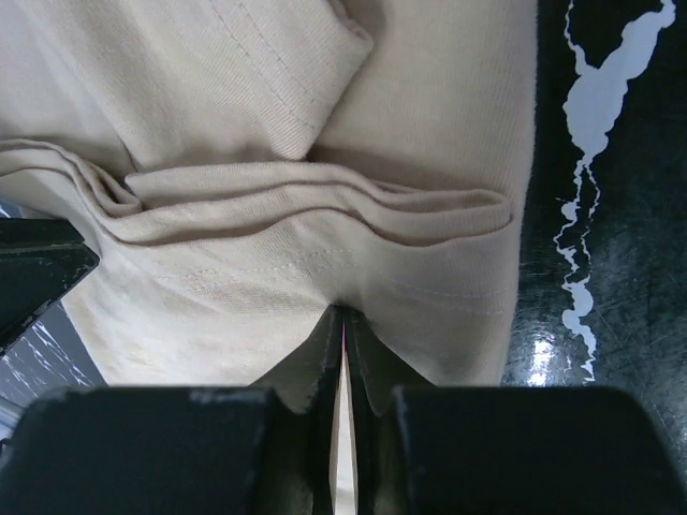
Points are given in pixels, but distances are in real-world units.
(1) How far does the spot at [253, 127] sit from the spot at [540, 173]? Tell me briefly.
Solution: ~7.5 cm
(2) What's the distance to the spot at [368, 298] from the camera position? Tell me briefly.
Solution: Approximately 13.5 cm.
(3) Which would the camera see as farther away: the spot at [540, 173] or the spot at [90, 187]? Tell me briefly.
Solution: My answer is the spot at [90, 187].
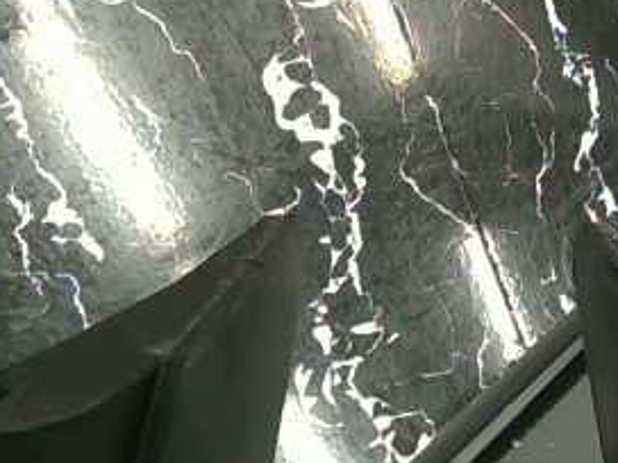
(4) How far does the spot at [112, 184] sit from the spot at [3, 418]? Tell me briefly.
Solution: ~24.6 cm
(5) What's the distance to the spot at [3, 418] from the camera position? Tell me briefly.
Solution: Approximately 6.8 cm.
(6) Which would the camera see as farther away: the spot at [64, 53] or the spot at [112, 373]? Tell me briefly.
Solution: My answer is the spot at [64, 53].
